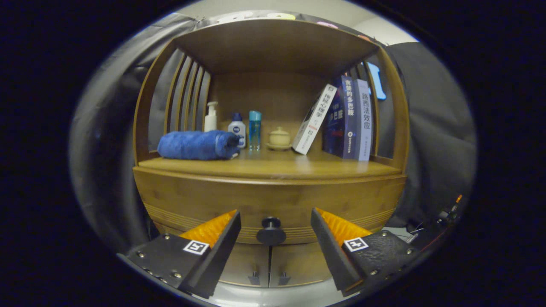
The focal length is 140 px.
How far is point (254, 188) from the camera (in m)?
0.18
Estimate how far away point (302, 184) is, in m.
0.18
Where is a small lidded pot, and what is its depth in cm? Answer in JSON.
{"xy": [279, 137], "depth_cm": 42.2}
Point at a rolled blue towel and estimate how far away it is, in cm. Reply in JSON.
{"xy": [197, 145], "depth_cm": 22.9}
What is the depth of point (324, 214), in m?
0.13
